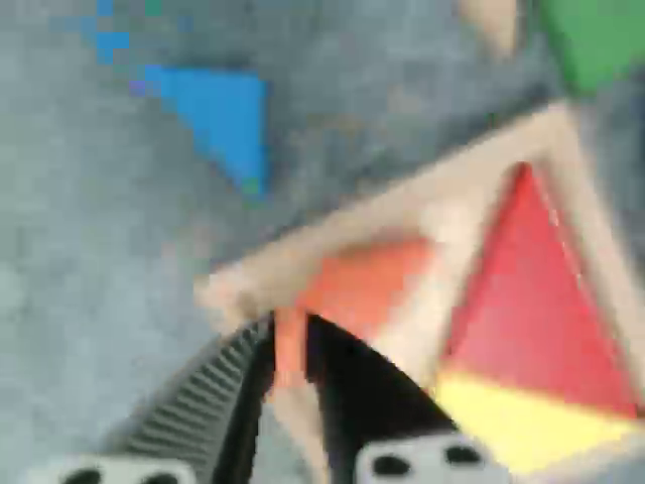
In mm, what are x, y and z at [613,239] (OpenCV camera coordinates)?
(68, 1, 105)

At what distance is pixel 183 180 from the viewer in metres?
0.105

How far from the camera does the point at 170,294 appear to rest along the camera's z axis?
0.119 metres

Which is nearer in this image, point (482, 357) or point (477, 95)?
point (477, 95)

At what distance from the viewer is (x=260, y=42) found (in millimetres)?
90

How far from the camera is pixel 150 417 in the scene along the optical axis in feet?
0.277

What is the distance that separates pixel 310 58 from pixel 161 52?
0.096 feet

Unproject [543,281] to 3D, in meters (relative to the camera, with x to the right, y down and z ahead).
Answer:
(0.056, 0.011, 0.111)

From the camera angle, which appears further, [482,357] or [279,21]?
[482,357]

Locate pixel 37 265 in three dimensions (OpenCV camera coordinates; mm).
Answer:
(-70, 7, 117)

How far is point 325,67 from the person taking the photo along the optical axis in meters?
0.091

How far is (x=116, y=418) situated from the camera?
0.140 meters

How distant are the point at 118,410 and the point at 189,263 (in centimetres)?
5.8

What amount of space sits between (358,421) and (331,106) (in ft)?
0.201

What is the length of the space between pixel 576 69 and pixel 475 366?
0.247 ft

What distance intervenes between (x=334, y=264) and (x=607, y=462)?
0.375ft

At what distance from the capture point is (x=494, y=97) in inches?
3.61

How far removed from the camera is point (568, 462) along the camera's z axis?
0.453 feet

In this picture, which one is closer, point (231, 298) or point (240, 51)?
point (240, 51)

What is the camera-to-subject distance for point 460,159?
96 millimetres
